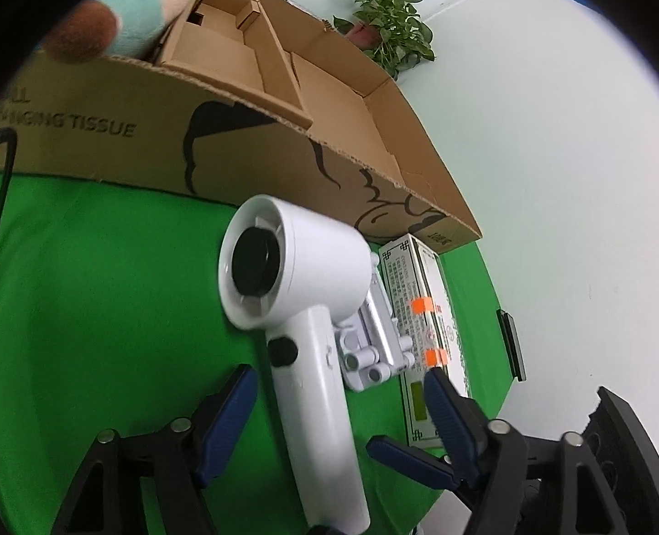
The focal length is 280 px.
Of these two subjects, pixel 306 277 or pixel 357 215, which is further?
pixel 357 215

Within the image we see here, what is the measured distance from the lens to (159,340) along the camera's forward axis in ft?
0.316

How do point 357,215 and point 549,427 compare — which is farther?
point 549,427

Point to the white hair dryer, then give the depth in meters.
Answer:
[301, 324], 0.112 meters

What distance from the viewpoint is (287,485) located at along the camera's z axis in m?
0.101

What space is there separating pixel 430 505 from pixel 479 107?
95.2 cm

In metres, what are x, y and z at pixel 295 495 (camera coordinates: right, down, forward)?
(-0.018, 0.106, 0.100)

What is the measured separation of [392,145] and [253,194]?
0.314m

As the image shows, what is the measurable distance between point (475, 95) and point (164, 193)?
941 mm

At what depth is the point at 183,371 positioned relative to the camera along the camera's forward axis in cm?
9.8

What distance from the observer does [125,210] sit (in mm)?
106

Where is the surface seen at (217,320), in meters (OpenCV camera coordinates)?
(-0.051, 0.023, 0.119)

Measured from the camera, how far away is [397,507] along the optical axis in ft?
0.435

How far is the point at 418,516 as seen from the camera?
0.139m

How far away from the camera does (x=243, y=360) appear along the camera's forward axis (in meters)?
0.119

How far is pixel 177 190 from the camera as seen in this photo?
0.124 meters

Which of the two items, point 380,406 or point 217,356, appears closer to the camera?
point 217,356

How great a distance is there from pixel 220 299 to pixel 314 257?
5.0 centimetres

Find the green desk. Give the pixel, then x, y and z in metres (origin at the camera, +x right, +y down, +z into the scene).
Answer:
(101, 297), at (-0.091, 0.009, 0.085)
